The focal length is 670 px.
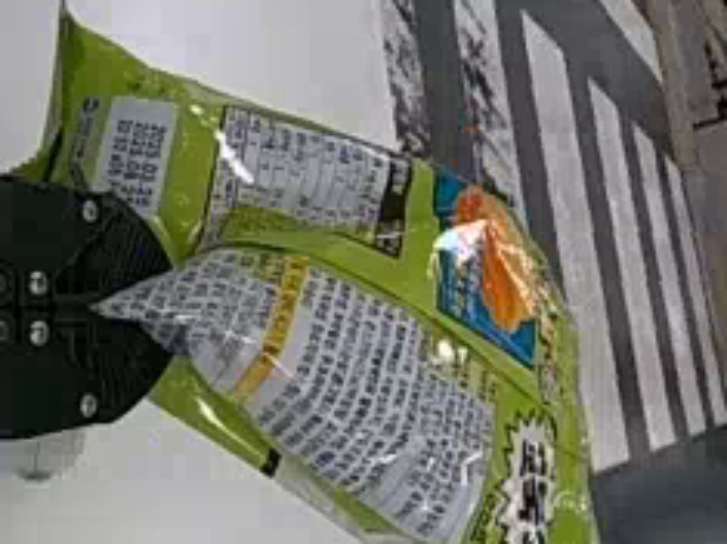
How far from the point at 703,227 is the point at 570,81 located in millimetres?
3100

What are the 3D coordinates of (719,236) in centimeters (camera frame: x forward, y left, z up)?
(641.4, -344.5, 34.3)

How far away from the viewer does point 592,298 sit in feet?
10.977

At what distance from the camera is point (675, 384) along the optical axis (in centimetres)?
433.5

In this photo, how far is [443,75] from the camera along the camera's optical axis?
2511mm

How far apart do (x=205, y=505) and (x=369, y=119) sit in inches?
14.17

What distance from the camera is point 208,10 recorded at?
1.539ft

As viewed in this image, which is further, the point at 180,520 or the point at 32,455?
the point at 180,520

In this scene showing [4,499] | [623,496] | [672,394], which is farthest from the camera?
[672,394]

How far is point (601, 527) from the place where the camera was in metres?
2.832

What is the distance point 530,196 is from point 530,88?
2.047ft

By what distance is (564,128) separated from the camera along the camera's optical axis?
352.5 centimetres

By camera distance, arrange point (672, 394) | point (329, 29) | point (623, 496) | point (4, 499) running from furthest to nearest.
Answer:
point (672, 394)
point (623, 496)
point (329, 29)
point (4, 499)

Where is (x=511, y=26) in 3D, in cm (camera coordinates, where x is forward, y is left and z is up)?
(319.9, -70.1, 115.8)

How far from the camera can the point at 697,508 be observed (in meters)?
4.155

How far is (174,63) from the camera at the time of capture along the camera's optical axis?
1.423 ft

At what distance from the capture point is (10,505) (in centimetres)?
29.5

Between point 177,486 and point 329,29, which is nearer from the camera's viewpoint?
point 177,486

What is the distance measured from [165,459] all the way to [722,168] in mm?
6749

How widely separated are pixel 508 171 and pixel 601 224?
1.177 meters

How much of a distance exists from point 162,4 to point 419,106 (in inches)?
75.90

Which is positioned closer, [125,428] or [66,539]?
[66,539]

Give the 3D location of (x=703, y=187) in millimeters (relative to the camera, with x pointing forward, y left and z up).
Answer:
(6396, -3273, 817)
